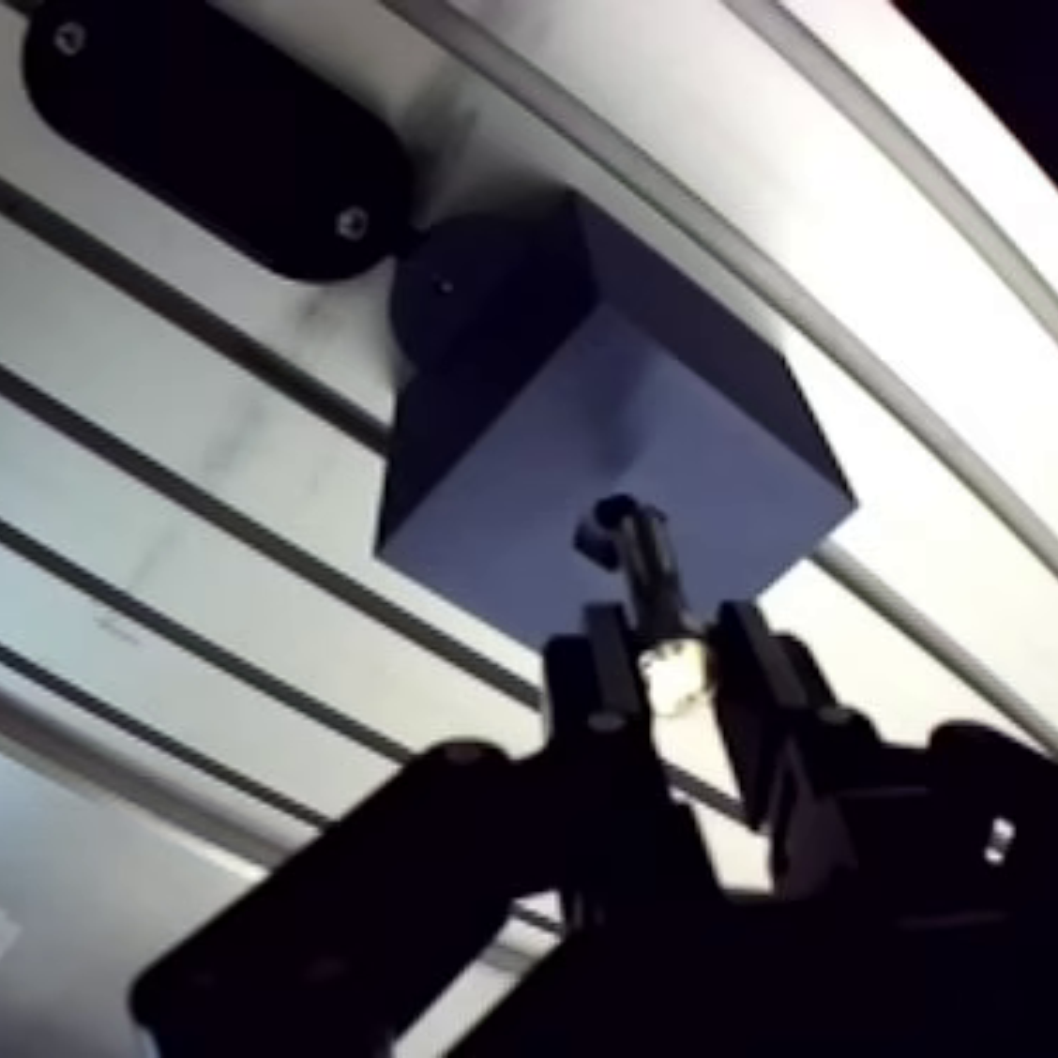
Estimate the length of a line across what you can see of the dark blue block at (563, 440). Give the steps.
Real span ≈ 11.0 cm
Edges: (394, 309), (758, 592)
Apparent span = sqrt((758 - 394)^2 + (592 - 309)^2) = 461 px
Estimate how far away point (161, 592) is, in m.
0.326
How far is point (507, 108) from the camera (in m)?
0.240
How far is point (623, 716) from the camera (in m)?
0.138
